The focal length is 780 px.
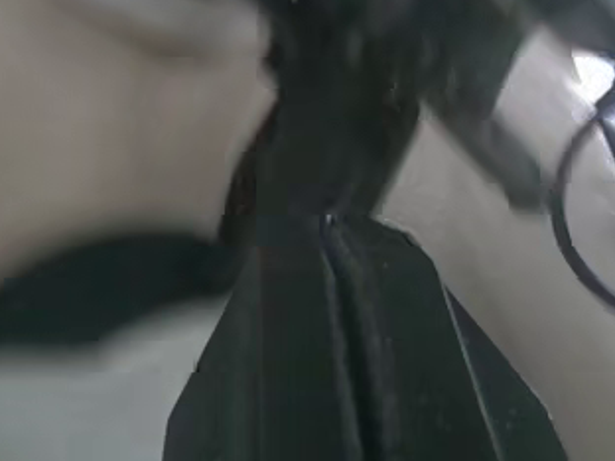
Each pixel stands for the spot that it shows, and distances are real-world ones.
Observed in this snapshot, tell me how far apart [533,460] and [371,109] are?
13.9 centimetres

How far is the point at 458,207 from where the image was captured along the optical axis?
0.31 metres

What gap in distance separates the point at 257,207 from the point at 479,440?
13.2 centimetres

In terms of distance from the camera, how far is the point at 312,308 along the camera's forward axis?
69mm

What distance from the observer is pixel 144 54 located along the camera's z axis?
0.28 meters

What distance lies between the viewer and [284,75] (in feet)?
0.65

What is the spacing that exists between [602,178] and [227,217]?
26.9cm

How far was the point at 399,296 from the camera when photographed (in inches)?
2.77

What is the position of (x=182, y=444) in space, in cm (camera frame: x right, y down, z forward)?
(-1.0, 1.7, 6.2)

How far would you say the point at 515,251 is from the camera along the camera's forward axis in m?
0.32

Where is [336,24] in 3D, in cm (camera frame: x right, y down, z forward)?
(0.7, -5.0, 18.6)

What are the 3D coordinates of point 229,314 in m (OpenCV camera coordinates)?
(-0.007, 0.008, 0.072)

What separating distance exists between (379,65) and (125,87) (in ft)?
0.34

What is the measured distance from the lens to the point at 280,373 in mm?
63

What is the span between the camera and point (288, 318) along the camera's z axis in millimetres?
68

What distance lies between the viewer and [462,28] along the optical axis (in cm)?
17.8
